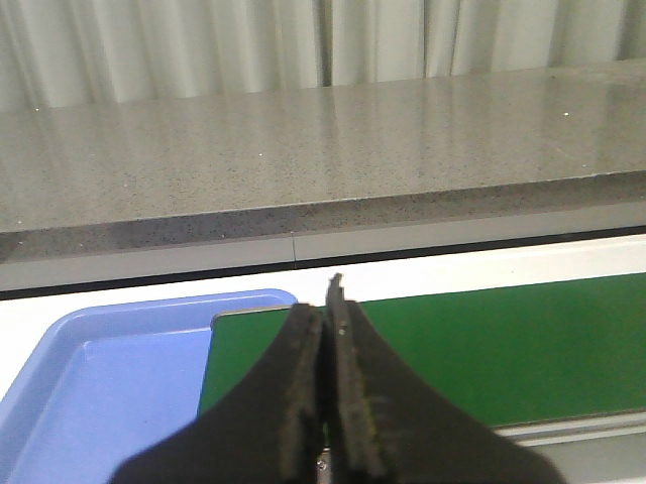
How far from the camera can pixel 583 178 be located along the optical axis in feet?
1.995

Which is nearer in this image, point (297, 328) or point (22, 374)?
point (297, 328)

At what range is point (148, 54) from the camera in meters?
1.163

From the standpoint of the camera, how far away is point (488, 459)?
6.1cm

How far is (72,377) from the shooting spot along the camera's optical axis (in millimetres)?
497

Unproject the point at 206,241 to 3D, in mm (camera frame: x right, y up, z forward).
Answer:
(-146, -27, 614)

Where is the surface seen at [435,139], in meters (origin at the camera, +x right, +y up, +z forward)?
(0.175, 0.126, 0.777)

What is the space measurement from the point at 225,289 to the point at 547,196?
415mm

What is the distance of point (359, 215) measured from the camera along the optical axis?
614 mm

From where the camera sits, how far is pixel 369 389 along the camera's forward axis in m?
0.078

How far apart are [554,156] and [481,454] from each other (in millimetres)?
680

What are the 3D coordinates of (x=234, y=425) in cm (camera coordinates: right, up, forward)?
(-1.2, -2.9, 6.9)

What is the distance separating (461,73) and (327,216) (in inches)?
30.45

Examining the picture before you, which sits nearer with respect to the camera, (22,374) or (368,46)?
(22,374)

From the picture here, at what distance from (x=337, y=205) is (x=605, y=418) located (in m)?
0.356

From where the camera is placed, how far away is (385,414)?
71mm

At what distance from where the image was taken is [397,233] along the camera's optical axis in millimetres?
637

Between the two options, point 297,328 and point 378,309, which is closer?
point 297,328

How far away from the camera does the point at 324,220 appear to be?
0.613m

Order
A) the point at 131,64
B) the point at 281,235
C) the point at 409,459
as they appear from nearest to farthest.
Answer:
the point at 409,459 < the point at 281,235 < the point at 131,64

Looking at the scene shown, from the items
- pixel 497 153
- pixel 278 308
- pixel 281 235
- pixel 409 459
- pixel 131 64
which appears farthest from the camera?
pixel 131 64

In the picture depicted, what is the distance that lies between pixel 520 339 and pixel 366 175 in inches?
12.82

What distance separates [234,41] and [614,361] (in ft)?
3.420
